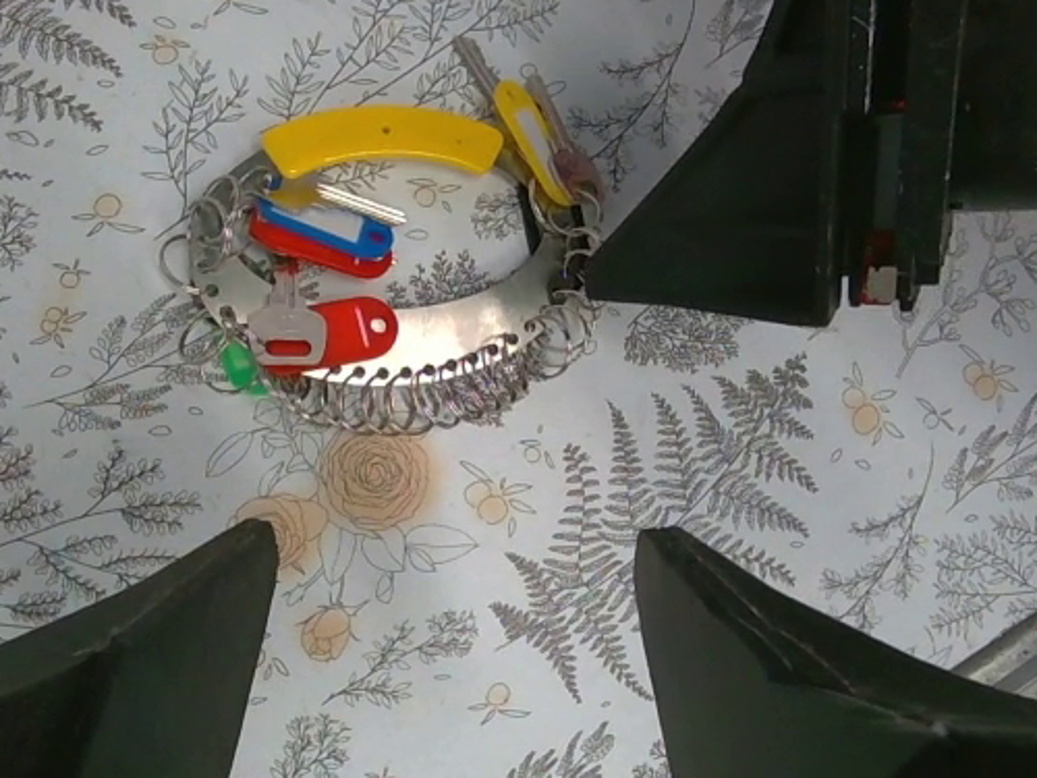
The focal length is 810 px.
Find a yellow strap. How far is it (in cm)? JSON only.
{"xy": [303, 146], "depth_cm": 26.3}
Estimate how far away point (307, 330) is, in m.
0.261
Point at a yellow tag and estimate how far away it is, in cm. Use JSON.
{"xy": [515, 104], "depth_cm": 27.9}
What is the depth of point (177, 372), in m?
0.270
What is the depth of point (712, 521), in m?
0.306
